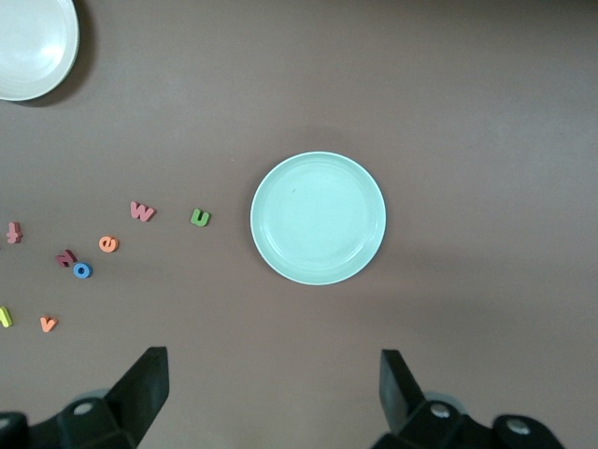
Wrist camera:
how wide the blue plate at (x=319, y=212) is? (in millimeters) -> 198
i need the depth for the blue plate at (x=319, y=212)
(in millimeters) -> 551
